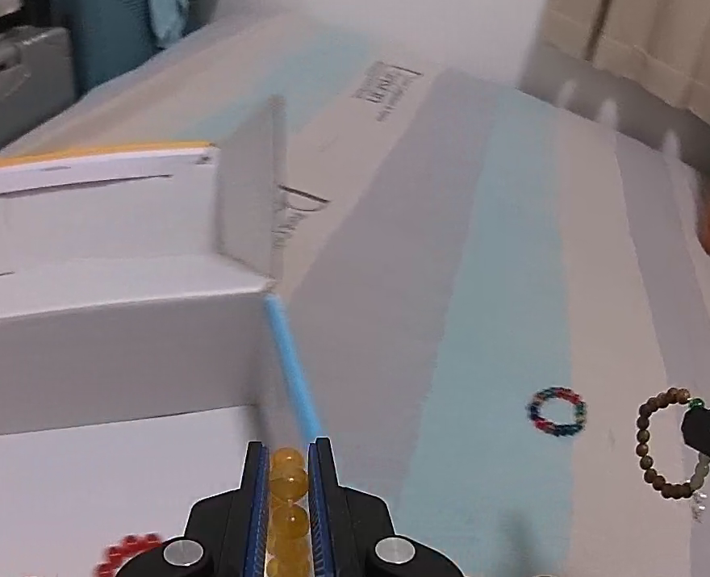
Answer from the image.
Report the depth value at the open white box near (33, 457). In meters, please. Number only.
0.290
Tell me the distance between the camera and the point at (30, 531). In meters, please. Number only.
0.252
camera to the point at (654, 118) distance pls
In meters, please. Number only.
1.068
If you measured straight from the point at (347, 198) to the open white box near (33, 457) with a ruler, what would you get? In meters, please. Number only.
0.483
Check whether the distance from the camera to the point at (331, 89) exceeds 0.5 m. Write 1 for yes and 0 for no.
1
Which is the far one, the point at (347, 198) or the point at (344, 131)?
point at (344, 131)
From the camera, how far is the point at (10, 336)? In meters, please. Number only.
0.244
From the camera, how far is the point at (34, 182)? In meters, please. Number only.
0.414
